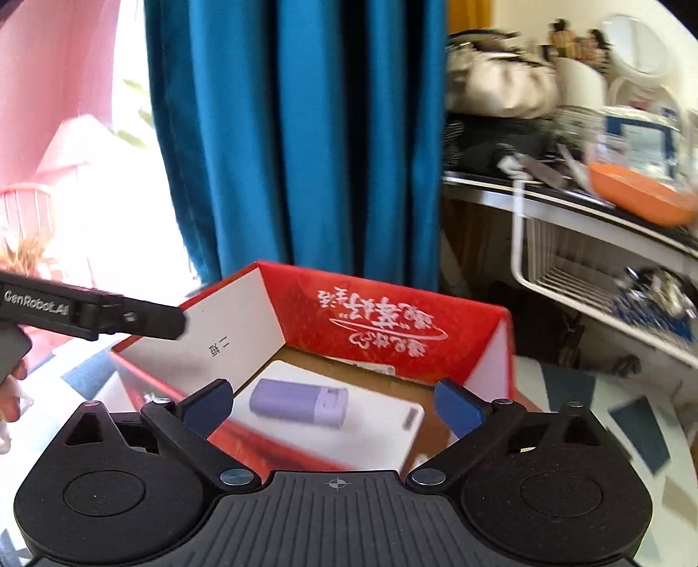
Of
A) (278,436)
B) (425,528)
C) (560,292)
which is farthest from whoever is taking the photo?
(560,292)

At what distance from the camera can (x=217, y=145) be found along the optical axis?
0.396m

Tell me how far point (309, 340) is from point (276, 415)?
140mm

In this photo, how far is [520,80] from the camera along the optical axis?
29.0 cm

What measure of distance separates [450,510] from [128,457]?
0.066 metres

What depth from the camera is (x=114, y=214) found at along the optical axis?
2.230 ft

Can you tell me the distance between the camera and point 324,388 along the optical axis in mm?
296

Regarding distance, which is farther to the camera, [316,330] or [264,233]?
[264,233]

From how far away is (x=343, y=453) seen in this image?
255 millimetres

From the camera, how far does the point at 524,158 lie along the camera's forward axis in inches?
12.46

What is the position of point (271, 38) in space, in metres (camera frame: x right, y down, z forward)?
(-0.079, -0.334, 0.301)

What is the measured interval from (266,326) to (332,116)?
0.270 meters

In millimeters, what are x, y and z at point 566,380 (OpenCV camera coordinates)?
(331, 108, 371)

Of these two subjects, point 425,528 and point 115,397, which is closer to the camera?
point 425,528

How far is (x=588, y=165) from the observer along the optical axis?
26.1 cm

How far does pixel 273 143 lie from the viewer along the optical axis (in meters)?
0.393

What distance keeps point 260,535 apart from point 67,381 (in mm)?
498

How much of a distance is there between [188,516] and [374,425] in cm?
25.7

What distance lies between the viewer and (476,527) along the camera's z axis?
41mm

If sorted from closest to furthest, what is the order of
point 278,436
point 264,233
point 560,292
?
point 278,436
point 560,292
point 264,233

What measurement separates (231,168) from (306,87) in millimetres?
159

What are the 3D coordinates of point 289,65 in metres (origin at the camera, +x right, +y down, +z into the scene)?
(-0.055, -0.294, 0.319)

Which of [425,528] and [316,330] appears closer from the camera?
[425,528]
